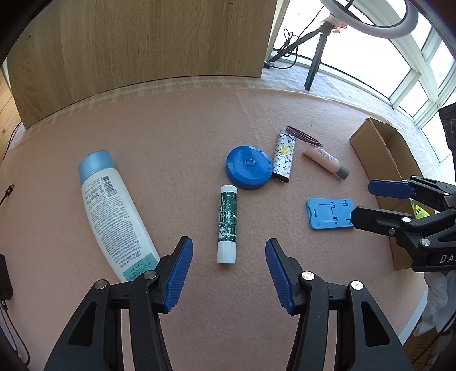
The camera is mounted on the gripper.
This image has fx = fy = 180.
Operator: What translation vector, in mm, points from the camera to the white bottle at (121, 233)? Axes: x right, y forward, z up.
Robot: -86, 118, -31
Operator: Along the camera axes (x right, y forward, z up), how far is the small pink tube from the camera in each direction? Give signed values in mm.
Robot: 114, 202, 52
